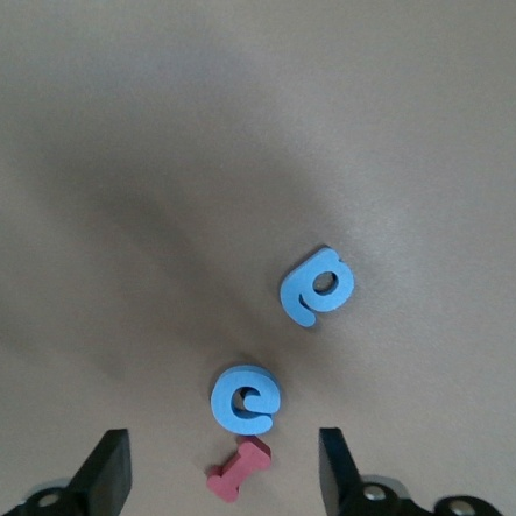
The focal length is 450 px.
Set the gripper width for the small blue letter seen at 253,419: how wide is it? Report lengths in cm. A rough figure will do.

3 centimeters

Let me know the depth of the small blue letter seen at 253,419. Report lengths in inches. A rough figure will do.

8 inches

